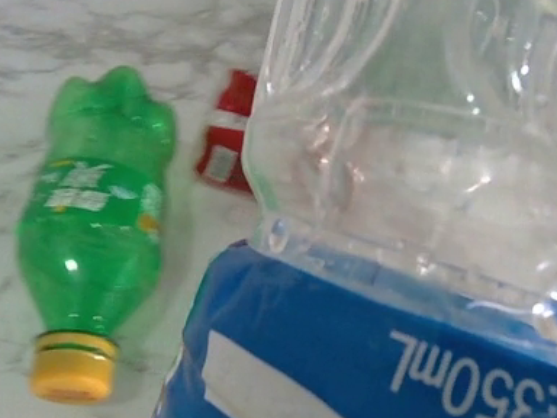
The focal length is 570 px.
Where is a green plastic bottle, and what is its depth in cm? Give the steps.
Location: (89, 256)
Endpoints: (20, 225), (158, 242)
Size in the image = √((158 - 20)² + (242 - 225)²) = 139 px
Actual size ≈ 5.5 cm
Distance = focal length · actual size / size in the image = 570 · 5.5 / 139 = 22.6 cm
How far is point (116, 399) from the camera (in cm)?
25.3
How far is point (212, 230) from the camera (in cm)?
32.3
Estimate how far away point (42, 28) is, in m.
0.35
